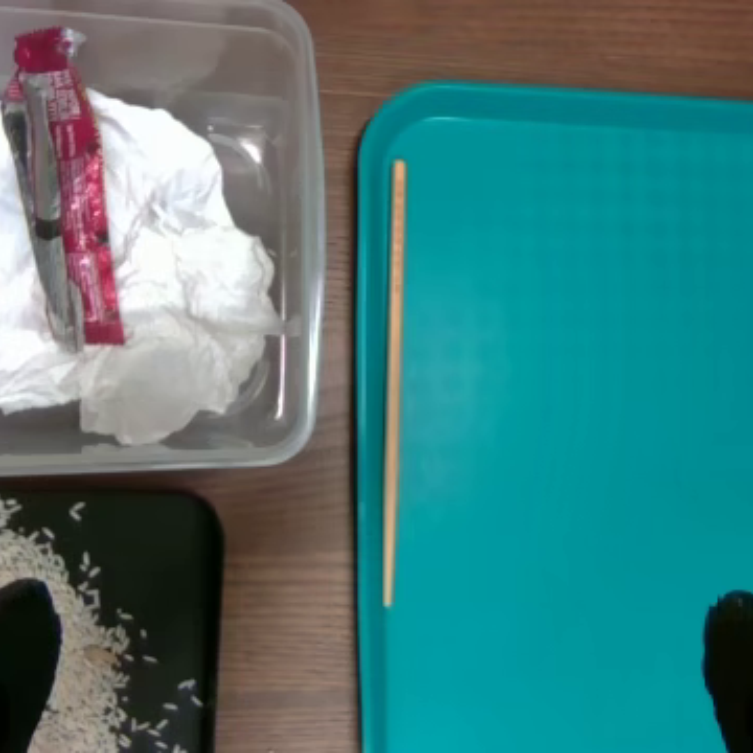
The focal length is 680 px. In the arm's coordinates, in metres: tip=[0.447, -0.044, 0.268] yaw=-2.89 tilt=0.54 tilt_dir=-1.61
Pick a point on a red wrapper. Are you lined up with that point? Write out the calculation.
Red wrapper: at (44, 80)
Where the gripper would land: (293, 469)
Offset right in the picture ~ -0.099 m
Offset up in the picture ~ 0.150 m
Picture right, in the arm's axes = (cos(yaw), sin(yaw)) = (cos(-2.89), sin(-2.89)) = (-0.969, -0.249)
Picture up, in the arm's axes = (-sin(yaw), cos(yaw)) = (0.249, -0.969)
Move = offset right * picture right + offset up * picture up = -0.099 * (-0.969, -0.249) + 0.150 * (0.249, -0.969) = (0.133, -0.121) m
Goal = tip + move = (0.447, -0.044) + (0.133, -0.121) = (0.580, -0.165) m
Distance to move = sqrt(0.133**2 + (-0.121)**2) = 0.180 m
Lined up (within 0.02 m)? 0.180 >= 0.02, so no
